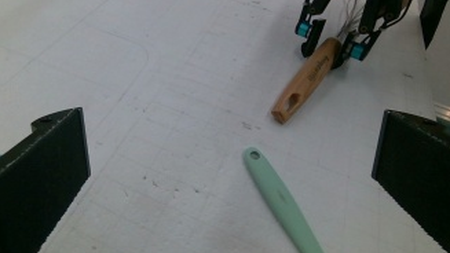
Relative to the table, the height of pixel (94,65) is 0.000m.
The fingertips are 0.116m off the table.
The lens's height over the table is 0.207m.
